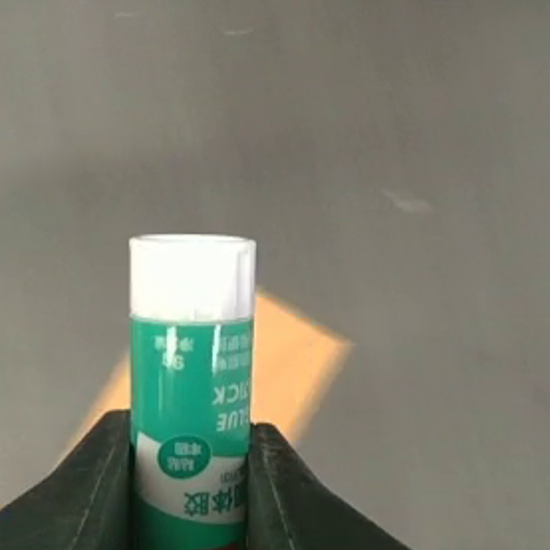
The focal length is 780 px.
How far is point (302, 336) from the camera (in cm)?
48.8
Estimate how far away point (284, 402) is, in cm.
47.9
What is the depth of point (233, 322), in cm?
11.5
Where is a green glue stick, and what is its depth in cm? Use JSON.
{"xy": [193, 390], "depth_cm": 11.5}
